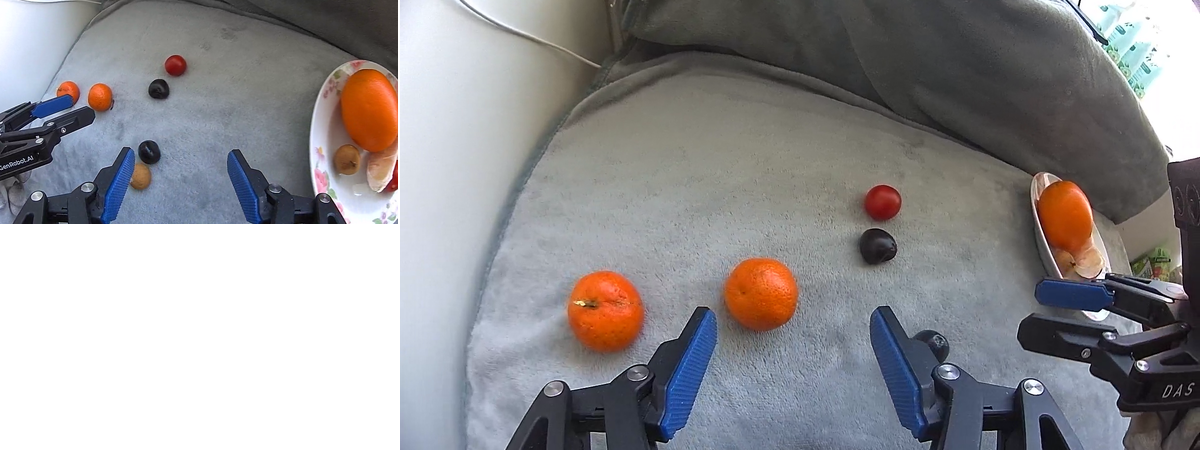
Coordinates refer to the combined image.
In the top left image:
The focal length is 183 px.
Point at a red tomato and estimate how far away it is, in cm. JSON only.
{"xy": [175, 65], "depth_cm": 20.4}
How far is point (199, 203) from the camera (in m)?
0.153
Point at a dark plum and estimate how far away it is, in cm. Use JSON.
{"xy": [158, 89], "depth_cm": 20.3}
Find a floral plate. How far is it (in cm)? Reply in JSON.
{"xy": [326, 185], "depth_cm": 10.3}
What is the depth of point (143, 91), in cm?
22.4
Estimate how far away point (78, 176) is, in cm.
20.5
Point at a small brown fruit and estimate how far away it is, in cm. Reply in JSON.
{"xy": [140, 176], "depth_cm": 16.6}
